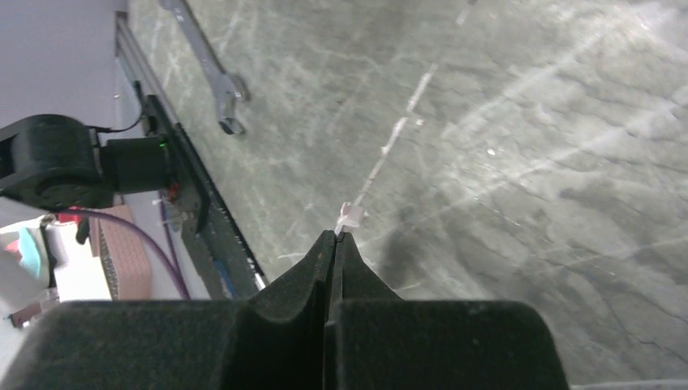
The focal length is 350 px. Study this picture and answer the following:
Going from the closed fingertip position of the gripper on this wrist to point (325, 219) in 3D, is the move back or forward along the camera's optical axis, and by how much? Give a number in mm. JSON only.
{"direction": "forward", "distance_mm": 75}

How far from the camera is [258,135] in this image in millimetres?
272

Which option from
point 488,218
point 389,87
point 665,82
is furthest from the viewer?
point 389,87

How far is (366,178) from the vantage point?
19.1 cm

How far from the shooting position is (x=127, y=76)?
537mm

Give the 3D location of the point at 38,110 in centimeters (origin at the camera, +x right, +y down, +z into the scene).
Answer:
(-50.8, -13.5, 56.7)

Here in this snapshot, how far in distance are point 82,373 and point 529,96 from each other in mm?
137

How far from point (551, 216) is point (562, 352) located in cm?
5.1

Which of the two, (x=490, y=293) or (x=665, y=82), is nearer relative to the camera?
(x=665, y=82)

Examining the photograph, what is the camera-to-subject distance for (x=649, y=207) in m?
0.104

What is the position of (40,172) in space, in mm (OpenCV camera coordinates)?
(-270, -18, 304)

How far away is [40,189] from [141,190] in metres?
0.090

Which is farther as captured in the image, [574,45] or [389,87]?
[389,87]

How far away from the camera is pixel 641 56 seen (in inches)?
3.94

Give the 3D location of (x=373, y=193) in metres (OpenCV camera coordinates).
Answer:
(0.012, 0.000, 0.188)

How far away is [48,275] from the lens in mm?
2414

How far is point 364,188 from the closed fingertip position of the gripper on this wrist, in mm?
50

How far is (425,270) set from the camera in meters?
0.170

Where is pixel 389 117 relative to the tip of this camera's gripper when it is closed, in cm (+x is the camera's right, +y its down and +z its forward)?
(2.5, -5.6, 2.3)

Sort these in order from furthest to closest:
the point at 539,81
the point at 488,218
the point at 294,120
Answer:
the point at 294,120
the point at 488,218
the point at 539,81

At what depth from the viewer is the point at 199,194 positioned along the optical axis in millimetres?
362

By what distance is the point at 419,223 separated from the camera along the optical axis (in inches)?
6.64

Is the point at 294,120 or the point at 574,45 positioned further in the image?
the point at 294,120

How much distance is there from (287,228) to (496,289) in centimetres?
15.8

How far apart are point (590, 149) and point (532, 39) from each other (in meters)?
0.042

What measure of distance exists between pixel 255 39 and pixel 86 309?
0.257 metres

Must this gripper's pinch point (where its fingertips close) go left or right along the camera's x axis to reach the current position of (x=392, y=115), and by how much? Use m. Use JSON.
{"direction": "right", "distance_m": 0.026}
